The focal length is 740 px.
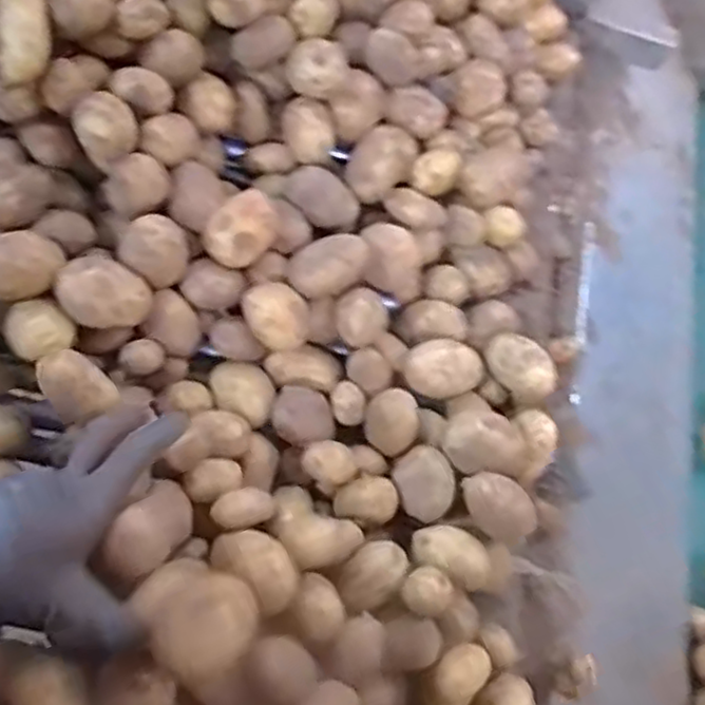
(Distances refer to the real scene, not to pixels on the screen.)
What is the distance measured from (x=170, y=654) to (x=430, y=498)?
0.202 metres

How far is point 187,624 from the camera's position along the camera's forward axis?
1.266ft

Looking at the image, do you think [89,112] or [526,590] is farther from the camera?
[526,590]

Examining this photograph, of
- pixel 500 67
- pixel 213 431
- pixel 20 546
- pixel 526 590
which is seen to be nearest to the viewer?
pixel 20 546

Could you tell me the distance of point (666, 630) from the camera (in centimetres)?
67.6

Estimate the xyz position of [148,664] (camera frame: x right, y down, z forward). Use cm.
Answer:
(-11.5, 17.6, 42.0)

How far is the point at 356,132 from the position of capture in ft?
2.056

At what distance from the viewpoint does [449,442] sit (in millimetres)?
539

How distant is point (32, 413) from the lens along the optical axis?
52.9 centimetres

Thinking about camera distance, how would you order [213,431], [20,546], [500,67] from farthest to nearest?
[500,67] → [213,431] → [20,546]

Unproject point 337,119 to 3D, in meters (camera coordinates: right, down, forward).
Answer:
(-0.013, -0.191, 0.610)

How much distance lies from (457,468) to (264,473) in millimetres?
139

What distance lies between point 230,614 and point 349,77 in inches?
16.38

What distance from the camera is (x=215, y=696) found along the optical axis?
0.430 metres

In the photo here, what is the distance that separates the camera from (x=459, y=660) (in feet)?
1.574

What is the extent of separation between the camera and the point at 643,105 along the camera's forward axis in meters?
0.810

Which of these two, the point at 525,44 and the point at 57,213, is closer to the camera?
the point at 57,213

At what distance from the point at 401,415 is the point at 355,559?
110 mm

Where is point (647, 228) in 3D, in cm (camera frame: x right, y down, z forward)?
(30.7, -12.9, 77.4)

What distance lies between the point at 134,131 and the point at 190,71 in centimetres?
7.9

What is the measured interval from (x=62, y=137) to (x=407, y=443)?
0.340 metres

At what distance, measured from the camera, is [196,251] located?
0.555 meters

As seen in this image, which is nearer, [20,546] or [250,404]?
[20,546]
